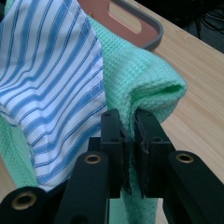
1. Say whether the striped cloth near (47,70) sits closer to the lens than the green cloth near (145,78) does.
No
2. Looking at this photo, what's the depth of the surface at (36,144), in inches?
4.8 in
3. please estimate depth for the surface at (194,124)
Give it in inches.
12.2 in
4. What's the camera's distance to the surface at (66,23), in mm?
108 mm
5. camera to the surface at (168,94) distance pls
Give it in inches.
4.1 in
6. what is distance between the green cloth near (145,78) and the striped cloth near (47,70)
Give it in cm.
6.4 cm
